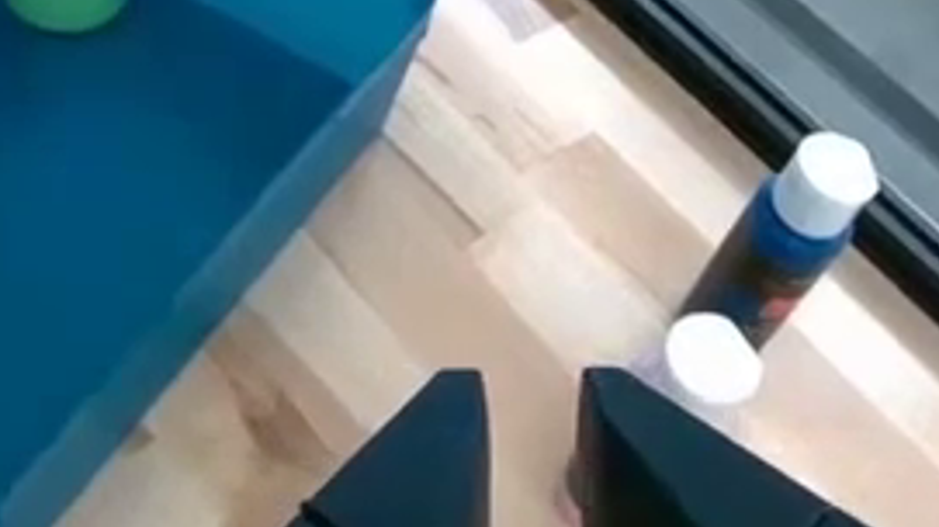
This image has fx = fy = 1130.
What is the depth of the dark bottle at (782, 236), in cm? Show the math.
Physical size ≈ 3.1 cm
Edges: (747, 212), (827, 268)
Size in pixels = √((827 - 747)² + (268 - 212)²) = 98 px
Distance from the camera = focal length × physical size / size in pixels = 1130 × 3.1 / 98 = 35.7 cm
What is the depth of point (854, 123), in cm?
176.6
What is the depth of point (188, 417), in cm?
37.0
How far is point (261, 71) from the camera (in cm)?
45.7
